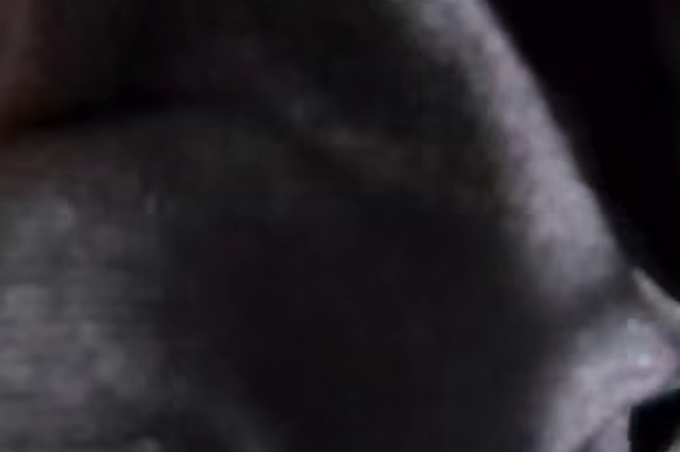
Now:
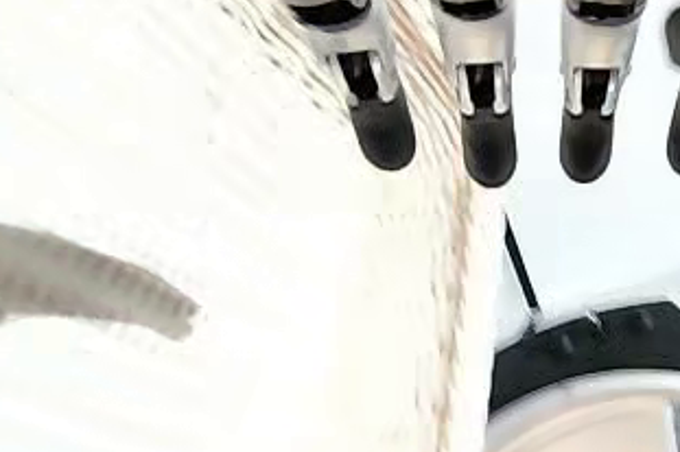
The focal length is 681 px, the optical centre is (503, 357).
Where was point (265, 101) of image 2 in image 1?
out of view
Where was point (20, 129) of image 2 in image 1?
out of view
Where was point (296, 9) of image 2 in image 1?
out of view
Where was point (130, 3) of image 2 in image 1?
out of view
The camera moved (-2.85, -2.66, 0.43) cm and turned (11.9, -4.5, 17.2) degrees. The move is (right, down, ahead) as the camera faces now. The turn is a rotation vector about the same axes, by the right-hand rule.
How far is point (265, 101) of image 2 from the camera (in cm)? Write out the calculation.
In image 1: out of view, so can't triangulate
Estimated depth ~ 26.2 cm
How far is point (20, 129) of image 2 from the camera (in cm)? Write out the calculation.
In image 1: out of view, so can't triangulate
Estimated depth ~ 18.4 cm
